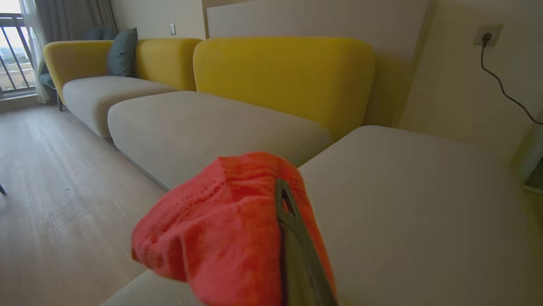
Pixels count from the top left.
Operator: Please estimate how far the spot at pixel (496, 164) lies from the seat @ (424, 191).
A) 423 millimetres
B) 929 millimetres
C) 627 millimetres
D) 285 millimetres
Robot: D)
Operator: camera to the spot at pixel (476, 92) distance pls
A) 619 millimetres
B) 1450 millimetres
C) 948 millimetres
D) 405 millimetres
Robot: C)
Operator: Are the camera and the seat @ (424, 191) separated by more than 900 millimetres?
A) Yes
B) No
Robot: B)
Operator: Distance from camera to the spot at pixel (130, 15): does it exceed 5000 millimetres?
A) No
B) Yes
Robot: A)
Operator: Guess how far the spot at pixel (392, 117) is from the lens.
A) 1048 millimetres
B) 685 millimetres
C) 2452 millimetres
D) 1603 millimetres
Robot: A)
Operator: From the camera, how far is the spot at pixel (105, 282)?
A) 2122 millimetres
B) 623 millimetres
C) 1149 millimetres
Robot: B)
